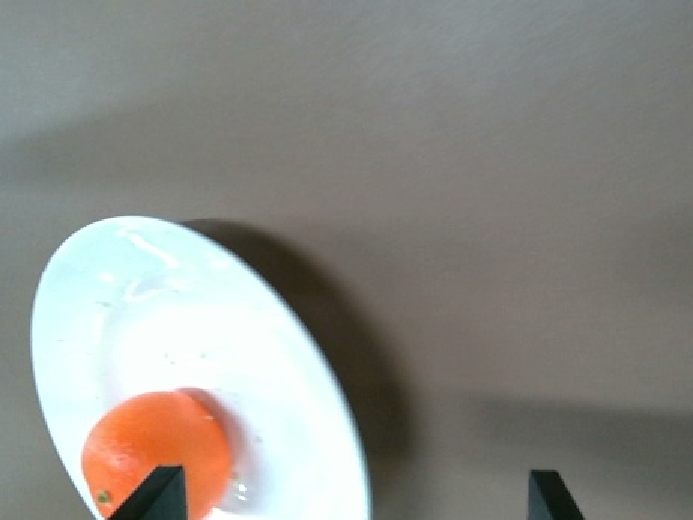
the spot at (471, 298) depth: 22.0 centimeters.
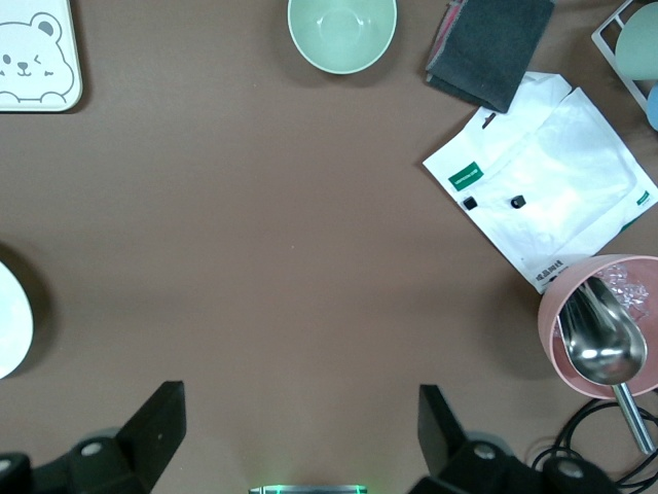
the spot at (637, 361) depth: 50.5 centimeters.
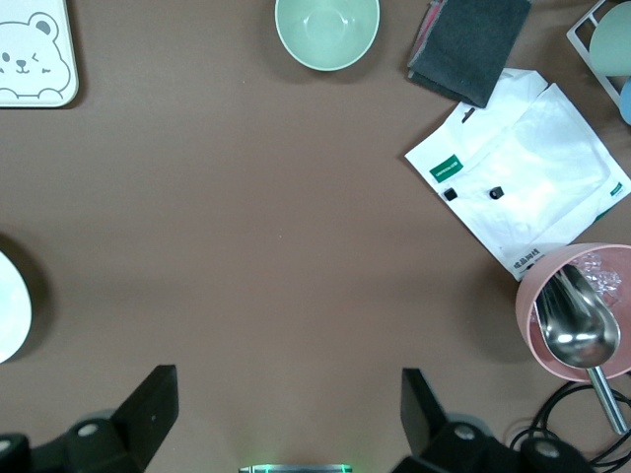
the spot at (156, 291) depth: 56.5 centimeters.
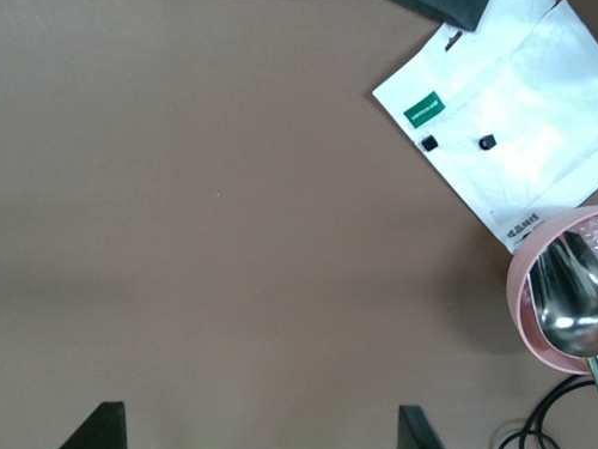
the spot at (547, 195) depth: 54.5 centimeters.
